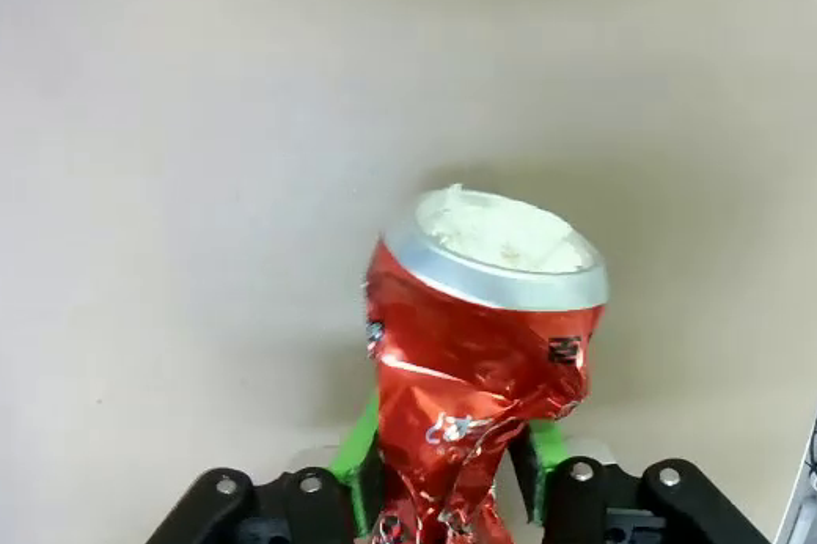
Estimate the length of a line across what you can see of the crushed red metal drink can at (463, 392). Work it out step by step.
Physical span ≈ 4.4 cm
Edge pixels: (378, 392), (586, 393)
Span in the image = √((586 − 378)² + (393 − 392)²) = 208 px
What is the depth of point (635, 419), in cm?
17.1
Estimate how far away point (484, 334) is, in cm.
10.8
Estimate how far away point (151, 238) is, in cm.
14.9
